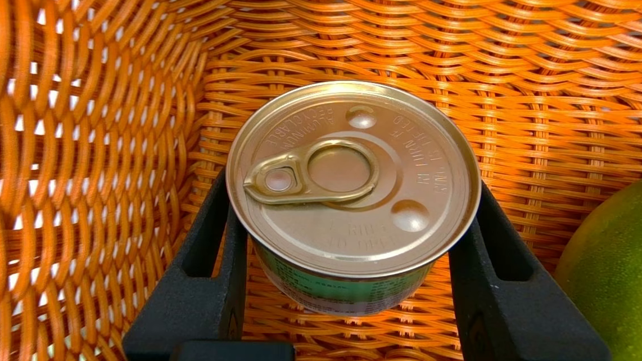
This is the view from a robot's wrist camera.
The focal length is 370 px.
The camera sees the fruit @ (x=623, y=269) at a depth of 114 mm.
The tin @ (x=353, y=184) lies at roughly 106 mm from the camera.
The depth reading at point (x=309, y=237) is 97 mm.
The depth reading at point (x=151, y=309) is 80 mm.
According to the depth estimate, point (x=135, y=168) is 130 mm from the camera.
